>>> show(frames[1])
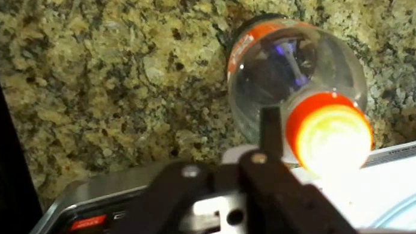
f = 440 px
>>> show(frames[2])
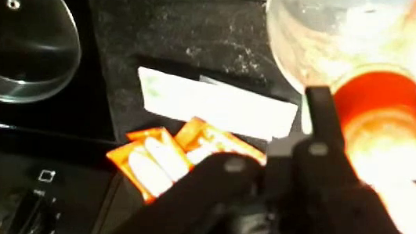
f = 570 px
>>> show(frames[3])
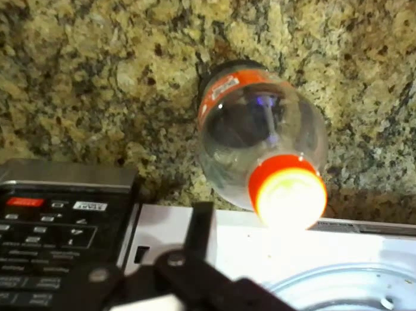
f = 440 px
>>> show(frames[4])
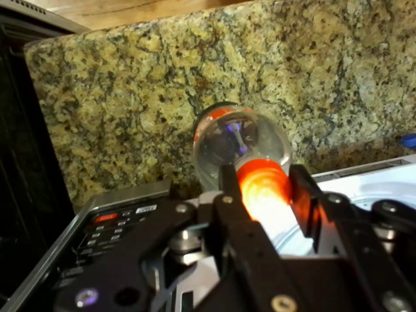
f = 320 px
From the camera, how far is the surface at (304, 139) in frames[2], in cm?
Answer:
13.1
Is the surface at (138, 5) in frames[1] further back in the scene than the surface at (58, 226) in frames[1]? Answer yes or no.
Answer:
yes
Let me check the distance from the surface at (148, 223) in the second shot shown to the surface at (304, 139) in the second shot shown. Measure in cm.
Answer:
4.4
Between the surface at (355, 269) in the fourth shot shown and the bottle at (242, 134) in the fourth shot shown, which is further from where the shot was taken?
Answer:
bottle at (242, 134) in the fourth shot shown
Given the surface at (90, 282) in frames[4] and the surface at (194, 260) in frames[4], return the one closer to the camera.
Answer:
surface at (90, 282) in frames[4]
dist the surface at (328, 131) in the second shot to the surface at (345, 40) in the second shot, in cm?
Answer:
5.8
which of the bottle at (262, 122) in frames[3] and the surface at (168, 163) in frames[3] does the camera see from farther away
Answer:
surface at (168, 163) in frames[3]
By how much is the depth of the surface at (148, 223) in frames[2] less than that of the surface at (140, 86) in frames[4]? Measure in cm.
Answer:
27.4
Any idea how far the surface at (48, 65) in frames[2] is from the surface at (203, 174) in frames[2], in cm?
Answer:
54.5
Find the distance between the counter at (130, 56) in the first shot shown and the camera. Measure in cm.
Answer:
36.9
